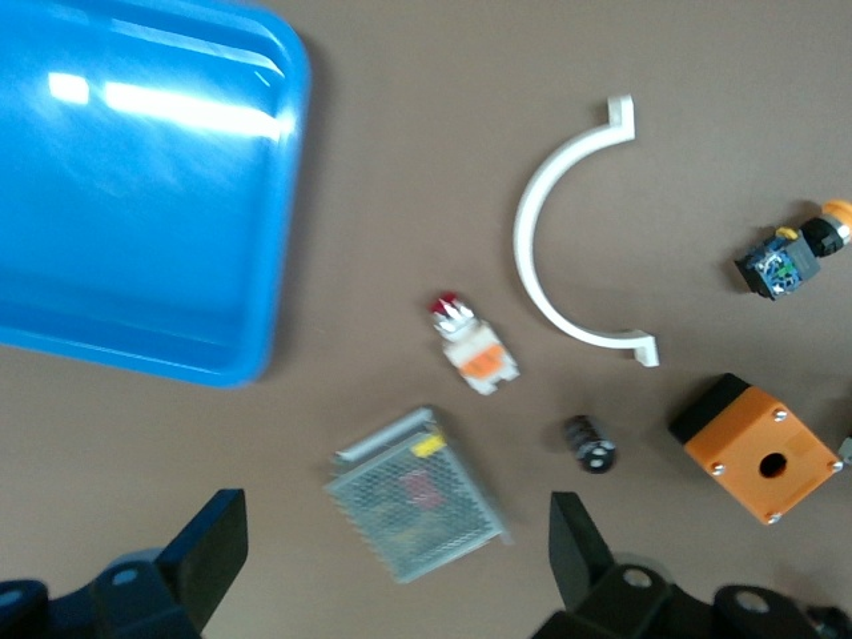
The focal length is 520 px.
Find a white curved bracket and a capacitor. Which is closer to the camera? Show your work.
White curved bracket: pixel (619, 132), depth ≈ 35.2 cm
Capacitor: pixel (593, 449), depth ≈ 38.8 cm
Comparison: 35.2 < 38.8
Closer to the camera: white curved bracket
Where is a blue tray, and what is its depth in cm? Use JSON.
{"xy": [152, 123], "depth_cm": 36.8}
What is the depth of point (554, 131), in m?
0.372
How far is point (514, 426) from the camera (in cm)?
43.4
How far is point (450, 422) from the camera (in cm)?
43.2
